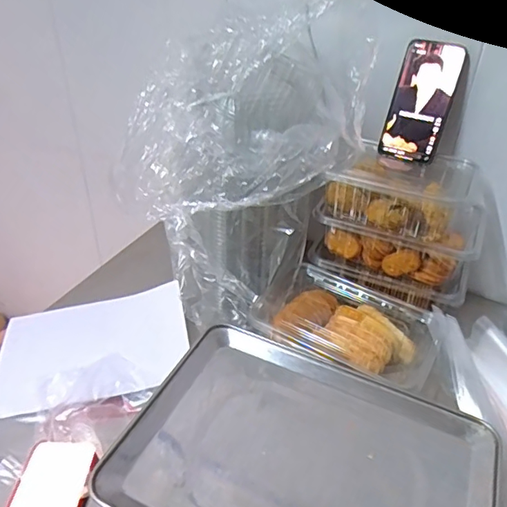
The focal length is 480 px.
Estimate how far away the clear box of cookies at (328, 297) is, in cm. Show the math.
Edges: (265, 292), (436, 357)
True size ≈ 26.1 cm
Size in the image = √((436 - 265)² + (357 - 292)²) = 183 px
Distance = focal length × true size / size in the image = 480 × 26.1 / 183 = 68.5 cm
